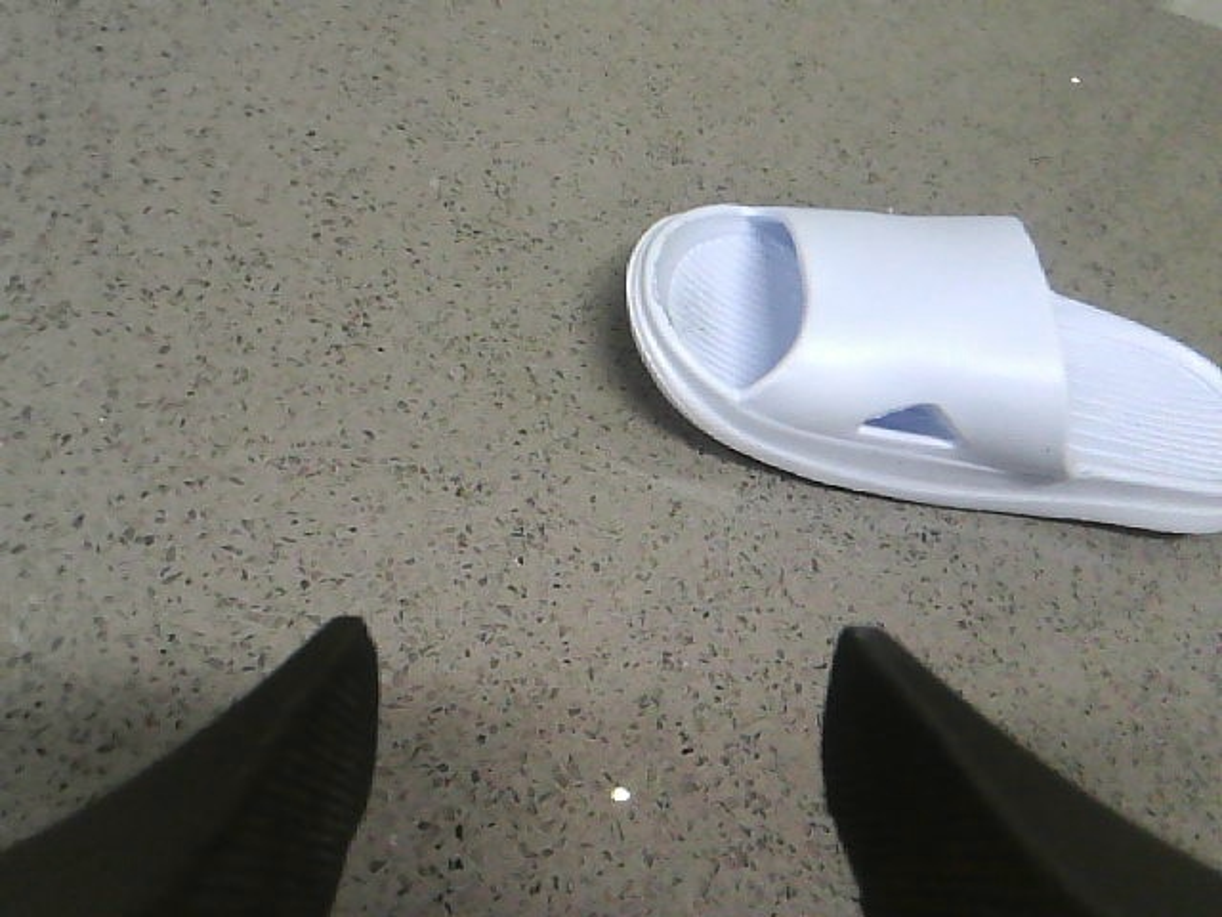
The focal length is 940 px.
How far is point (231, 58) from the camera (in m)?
0.309
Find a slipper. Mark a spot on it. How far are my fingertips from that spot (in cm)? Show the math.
Where the fingertips would meet: at (609, 688), depth ≈ 11.6 cm
Slipper: at (888, 354), depth ≈ 26.6 cm
Forward = object depth − fingertip depth = 26.6 − 11.6 = 15.0 cm
Right of the fingertips ≈ 7.8 cm
Down from the fingertips ≈ -5.2 cm
Distance = √(forward² + right² + down²) = √(15.0² + 7.8² + (-5.2)²) = 17.7 cm
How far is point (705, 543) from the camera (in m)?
0.270
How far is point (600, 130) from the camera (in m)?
0.350
